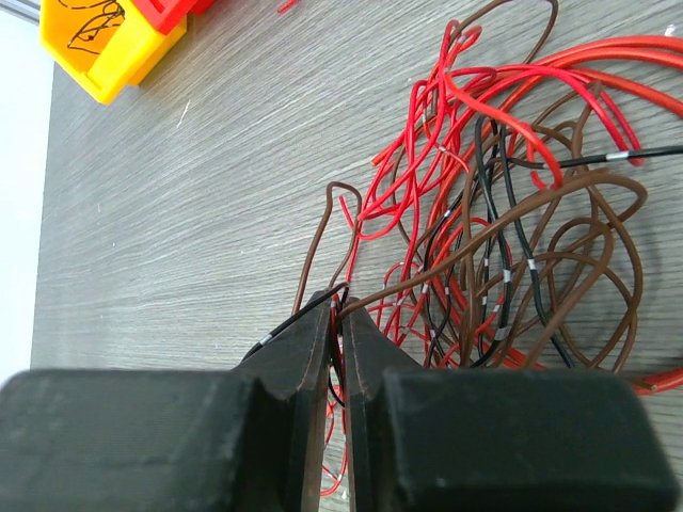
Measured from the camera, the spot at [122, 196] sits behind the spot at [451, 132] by 0.246m.
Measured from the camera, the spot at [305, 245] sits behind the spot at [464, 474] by 0.190m.
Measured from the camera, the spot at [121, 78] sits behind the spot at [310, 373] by 0.269m.
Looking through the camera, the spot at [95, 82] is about 0.367m away.
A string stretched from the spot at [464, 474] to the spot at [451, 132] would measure 0.141m.
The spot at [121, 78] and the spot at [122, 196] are 0.108m apart.
